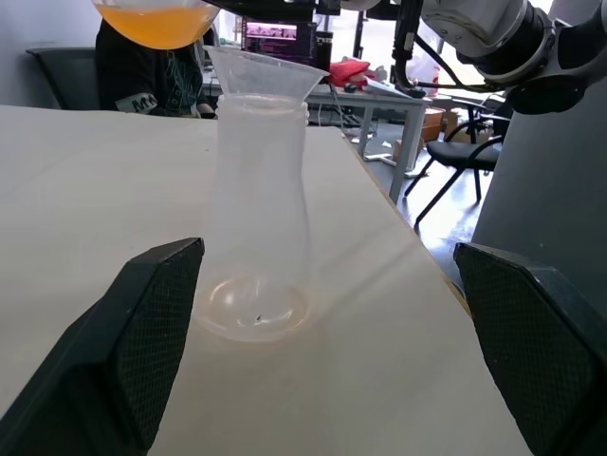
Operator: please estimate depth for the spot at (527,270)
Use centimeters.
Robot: Approx. 7.3 centimeters.
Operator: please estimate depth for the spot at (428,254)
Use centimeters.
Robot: Approx. 33.1 centimeters.
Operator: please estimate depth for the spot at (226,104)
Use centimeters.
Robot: Approx. 17.3 centimeters.
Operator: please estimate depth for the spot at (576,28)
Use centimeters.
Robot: Approx. 30.0 centimeters.
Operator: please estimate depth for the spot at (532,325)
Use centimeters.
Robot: Approx. 7.0 centimeters.
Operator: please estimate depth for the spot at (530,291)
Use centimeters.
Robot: Approx. 7.0 centimeters.
